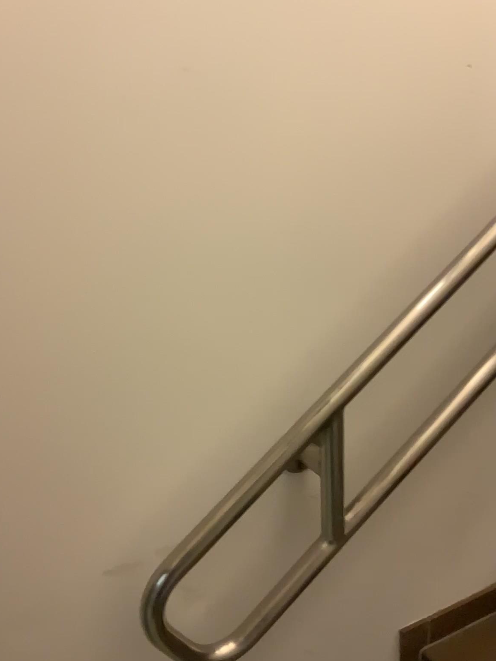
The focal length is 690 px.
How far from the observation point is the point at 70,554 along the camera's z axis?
0.89m

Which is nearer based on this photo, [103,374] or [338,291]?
[103,374]

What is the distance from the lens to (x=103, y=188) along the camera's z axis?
2.59 feet

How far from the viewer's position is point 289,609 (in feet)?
3.65

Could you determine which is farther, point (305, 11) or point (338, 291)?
point (338, 291)

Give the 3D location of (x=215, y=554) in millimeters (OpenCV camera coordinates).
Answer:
(-47, 328, 1010)

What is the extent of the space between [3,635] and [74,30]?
738 mm

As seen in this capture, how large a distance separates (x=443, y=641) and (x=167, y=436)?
2.43 ft

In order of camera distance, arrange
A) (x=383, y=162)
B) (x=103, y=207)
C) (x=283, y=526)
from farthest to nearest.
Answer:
(x=283, y=526), (x=383, y=162), (x=103, y=207)

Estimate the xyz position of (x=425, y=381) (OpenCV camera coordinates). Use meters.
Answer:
(0.29, 0.08, 1.14)

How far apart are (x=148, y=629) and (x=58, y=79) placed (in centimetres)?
71

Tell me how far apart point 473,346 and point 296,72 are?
56cm

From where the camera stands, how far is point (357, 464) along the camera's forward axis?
43.6 inches

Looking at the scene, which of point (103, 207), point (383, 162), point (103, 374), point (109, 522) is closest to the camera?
point (103, 207)

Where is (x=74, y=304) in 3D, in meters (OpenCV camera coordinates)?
(-0.21, -0.03, 0.81)

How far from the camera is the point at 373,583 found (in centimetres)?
120

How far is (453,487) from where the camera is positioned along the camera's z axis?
1238mm

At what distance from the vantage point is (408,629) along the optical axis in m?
1.28

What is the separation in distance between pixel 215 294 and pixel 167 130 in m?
0.22

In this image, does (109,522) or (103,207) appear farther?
(109,522)

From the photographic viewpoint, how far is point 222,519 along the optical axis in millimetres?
892

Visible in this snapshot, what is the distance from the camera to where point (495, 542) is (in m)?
1.34

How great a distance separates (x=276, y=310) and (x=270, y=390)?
12 centimetres
